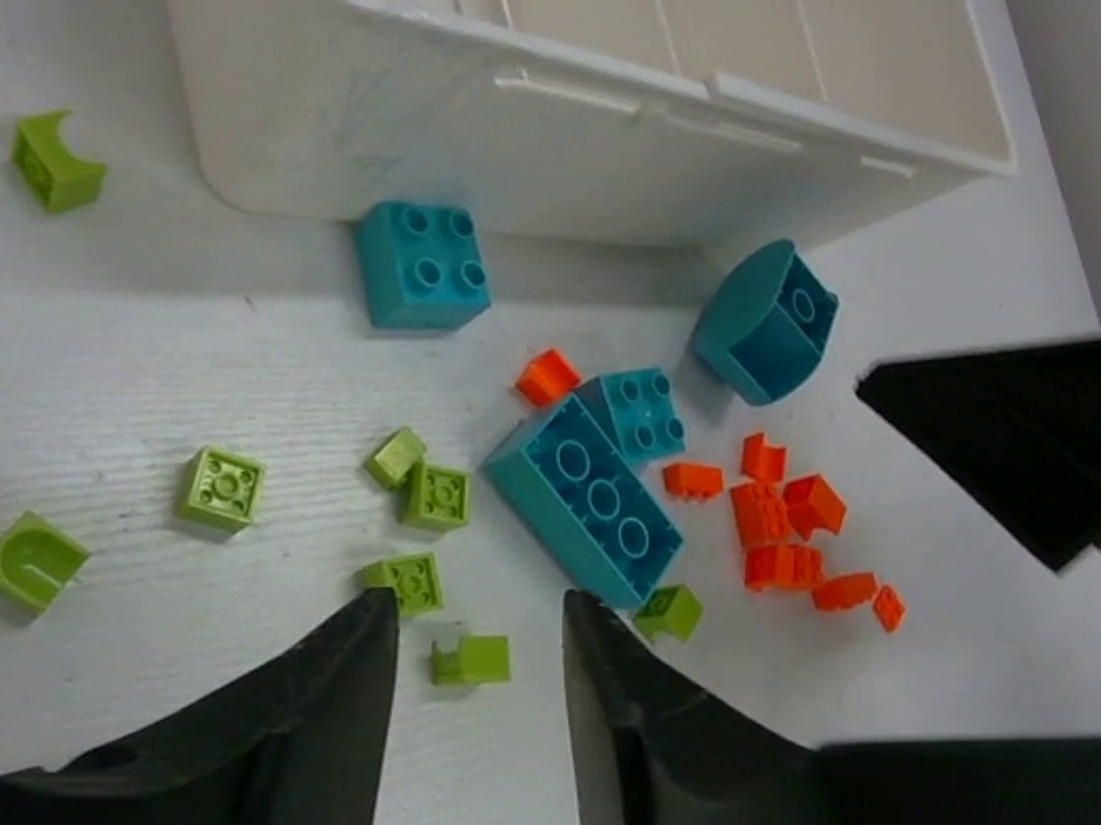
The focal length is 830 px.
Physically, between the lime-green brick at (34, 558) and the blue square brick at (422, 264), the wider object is the blue square brick.
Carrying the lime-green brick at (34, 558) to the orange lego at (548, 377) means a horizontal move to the right in the frame.
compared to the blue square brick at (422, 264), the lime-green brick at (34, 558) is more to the left in this shot.
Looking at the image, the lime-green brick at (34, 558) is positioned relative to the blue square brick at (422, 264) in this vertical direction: down.
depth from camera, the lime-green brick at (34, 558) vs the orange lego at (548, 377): closer
